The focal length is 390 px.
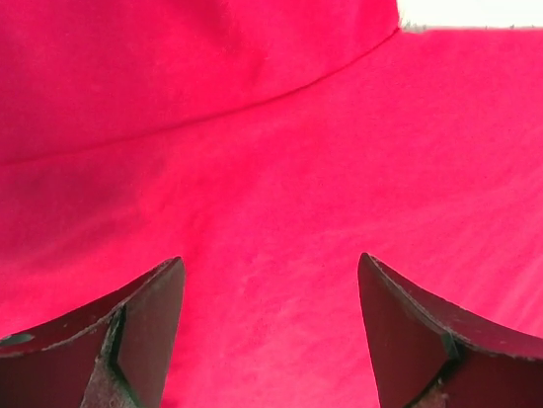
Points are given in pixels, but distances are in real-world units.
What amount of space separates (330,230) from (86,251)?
129 millimetres

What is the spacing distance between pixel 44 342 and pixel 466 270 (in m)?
0.312

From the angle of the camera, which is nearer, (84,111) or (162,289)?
(162,289)

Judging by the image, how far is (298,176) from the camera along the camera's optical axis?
0.661ft

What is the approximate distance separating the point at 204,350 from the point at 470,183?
208mm

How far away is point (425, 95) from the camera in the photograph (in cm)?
22.1

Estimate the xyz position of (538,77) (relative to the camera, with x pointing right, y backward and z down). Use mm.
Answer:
(180, -260, -85)

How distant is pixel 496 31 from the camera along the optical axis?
0.753 ft

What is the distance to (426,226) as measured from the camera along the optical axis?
26.4 cm

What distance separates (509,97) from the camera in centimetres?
25.5

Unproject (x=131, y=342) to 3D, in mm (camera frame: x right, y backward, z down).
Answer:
(-35, -95, 34)

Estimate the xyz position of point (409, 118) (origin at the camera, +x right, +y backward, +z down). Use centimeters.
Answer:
(7.9, -22.1, -4.9)

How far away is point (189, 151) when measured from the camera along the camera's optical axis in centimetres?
17.1

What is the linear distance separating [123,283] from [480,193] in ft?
0.806

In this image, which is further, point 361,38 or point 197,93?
point 361,38

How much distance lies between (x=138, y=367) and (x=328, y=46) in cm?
15.6

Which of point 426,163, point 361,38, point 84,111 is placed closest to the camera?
point 84,111

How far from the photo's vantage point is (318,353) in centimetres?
26.3

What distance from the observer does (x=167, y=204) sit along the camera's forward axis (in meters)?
0.175

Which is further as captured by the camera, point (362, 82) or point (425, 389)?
point (362, 82)

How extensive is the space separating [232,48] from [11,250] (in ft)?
0.399

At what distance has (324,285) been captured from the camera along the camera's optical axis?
240 millimetres

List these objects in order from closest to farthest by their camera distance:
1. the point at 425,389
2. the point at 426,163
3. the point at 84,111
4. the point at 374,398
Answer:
the point at 425,389 < the point at 84,111 < the point at 426,163 < the point at 374,398
